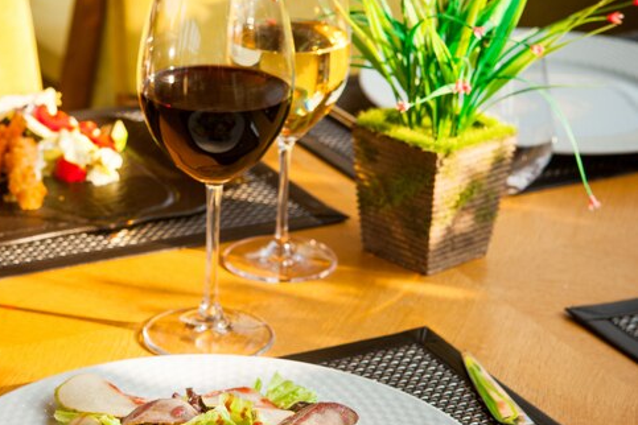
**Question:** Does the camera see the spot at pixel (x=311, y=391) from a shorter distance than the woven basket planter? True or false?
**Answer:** true

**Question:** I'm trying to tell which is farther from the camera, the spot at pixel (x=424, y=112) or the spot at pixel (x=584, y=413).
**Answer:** Comparing the spot at pixel (x=424, y=112) with the spot at pixel (x=584, y=413), the object at greater depth is the spot at pixel (x=424, y=112).

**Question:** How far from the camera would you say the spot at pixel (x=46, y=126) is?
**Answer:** The image puts the spot at pixel (x=46, y=126) at a depth of 1290 mm.

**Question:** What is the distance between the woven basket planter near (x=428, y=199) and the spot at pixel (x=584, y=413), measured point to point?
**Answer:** Going straight from the woven basket planter near (x=428, y=199) to the spot at pixel (x=584, y=413) covers 207 mm.

